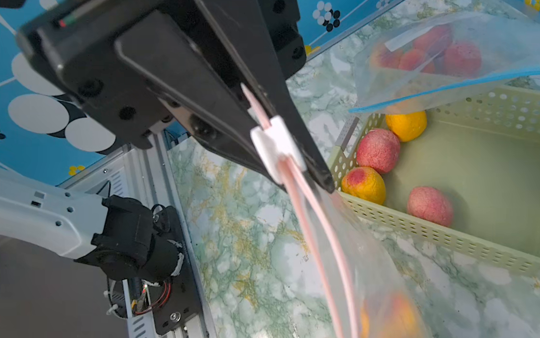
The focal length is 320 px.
Work out how far the spot at (491, 227) is from the spot at (535, 215). In inches, please. Tell me briefly. Somewhere around 2.3 in.
Work out how far the spot at (207, 89) is from the spot at (213, 259). In inches, please. Tell me briefly. Somewhere around 17.3 in.
Work out how far the spot at (395, 134) is from the spot at (47, 143). In inches, please. Tell me briefly. Somewhere around 26.0 in.
how much further back is the spot at (47, 143) compared to the spot at (491, 227)
In inches, please. Tell me briefly. Roughly 14.1 in farther from the camera.
I'm checking: the spot at (213, 259) further than 10 in from the camera? yep
